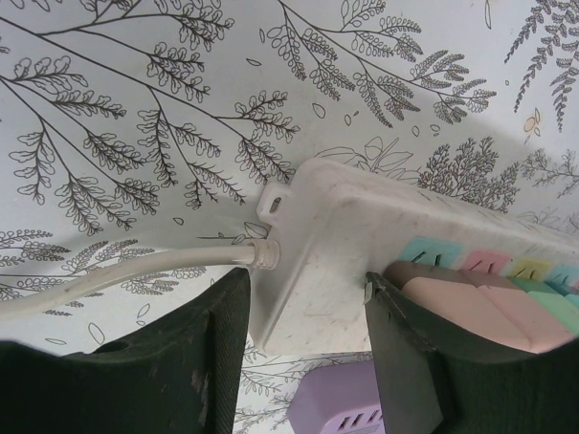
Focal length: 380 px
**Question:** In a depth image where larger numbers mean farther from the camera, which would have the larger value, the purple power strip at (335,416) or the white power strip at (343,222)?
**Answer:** the purple power strip

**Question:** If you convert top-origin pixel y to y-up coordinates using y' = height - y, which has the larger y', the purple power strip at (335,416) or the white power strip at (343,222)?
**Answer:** the white power strip

